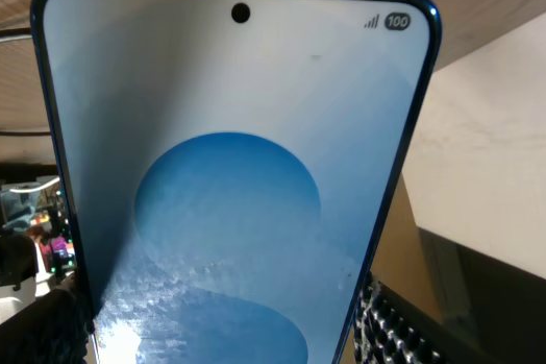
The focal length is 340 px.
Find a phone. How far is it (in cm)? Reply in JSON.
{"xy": [233, 96], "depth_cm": 6.7}
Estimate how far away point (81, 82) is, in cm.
6.6
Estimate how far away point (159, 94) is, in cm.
6.7
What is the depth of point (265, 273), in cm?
8.6
